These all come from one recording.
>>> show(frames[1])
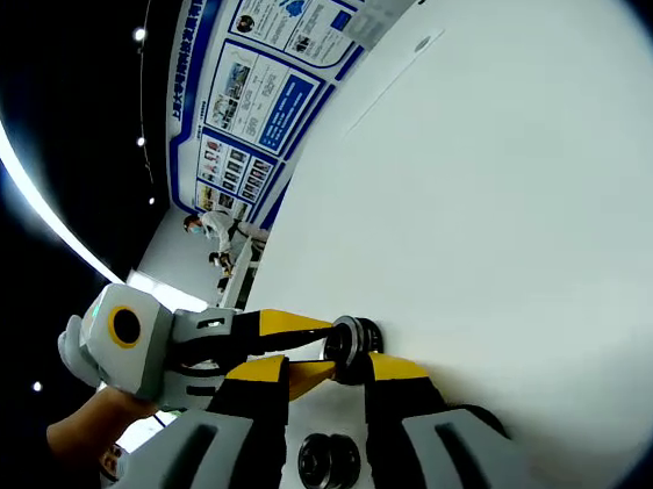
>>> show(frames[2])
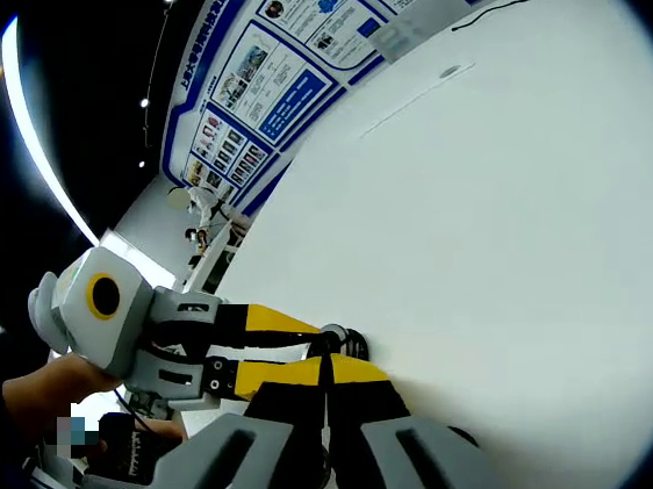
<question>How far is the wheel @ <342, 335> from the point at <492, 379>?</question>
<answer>The distance is about 87 millimeters.</answer>
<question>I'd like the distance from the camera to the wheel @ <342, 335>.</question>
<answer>The wheel @ <342, 335> sits about 136 millimeters away.</answer>
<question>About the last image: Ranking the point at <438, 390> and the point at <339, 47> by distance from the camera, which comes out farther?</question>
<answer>the point at <339, 47></answer>
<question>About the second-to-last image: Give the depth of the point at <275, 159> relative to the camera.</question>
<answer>Roughly 2823 millimeters from the viewpoint.</answer>
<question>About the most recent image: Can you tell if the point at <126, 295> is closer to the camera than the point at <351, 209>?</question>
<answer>Yes</answer>
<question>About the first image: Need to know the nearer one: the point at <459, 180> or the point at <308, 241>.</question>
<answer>Pretty sure it's the point at <459, 180>.</answer>
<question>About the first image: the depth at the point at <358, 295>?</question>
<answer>Close to 178 millimeters.</answer>
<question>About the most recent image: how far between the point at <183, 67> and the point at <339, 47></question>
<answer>That's roughly 1850 millimeters.</answer>
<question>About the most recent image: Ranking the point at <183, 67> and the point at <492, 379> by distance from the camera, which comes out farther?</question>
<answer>The point at <183, 67>, I'd say.</answer>
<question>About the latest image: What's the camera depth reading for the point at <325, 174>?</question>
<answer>Estimated at 433 millimeters.</answer>
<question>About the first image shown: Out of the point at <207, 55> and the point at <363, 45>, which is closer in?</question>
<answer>The closer one is the point at <363, 45>.</answer>
